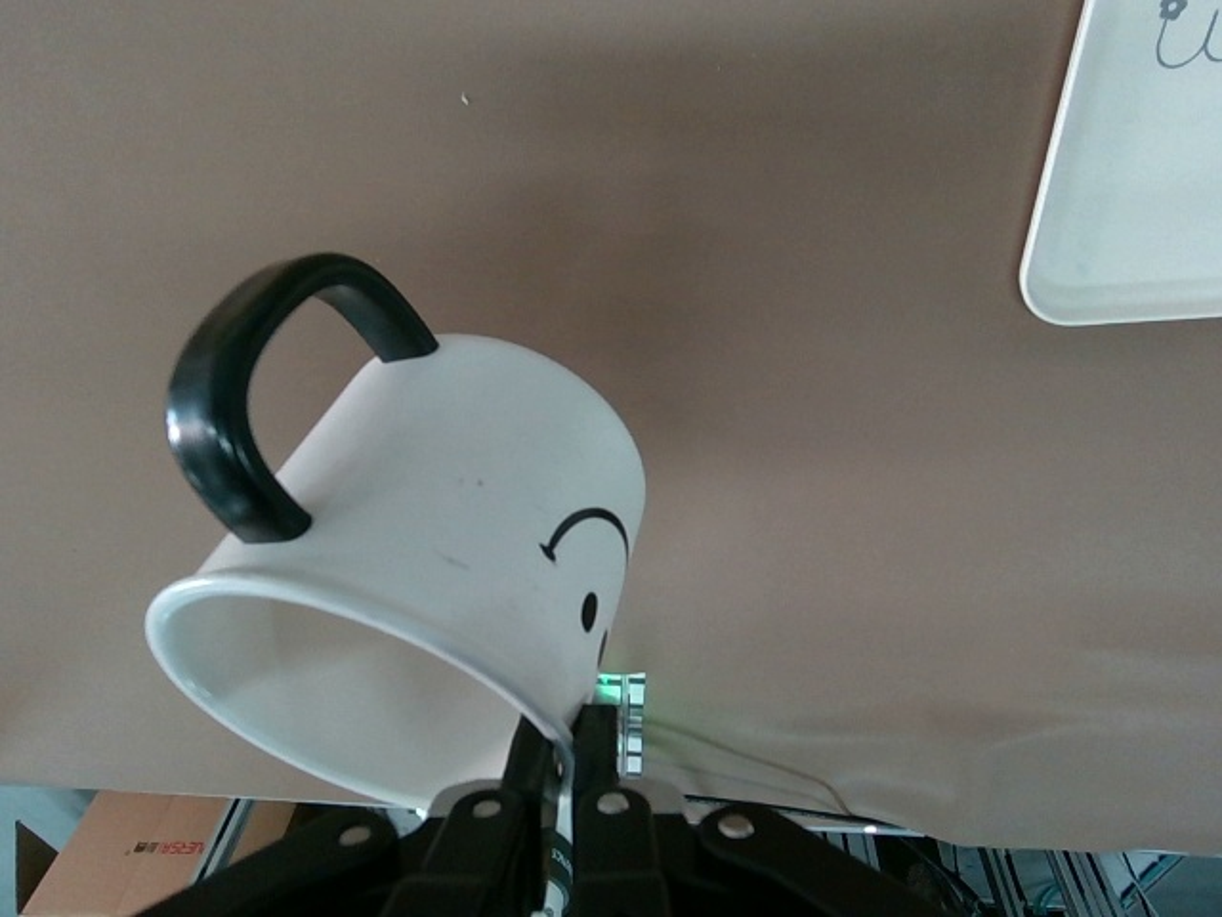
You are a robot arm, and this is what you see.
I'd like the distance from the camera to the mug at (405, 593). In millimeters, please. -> 125 mm
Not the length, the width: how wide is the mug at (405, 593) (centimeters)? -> 9.1 cm
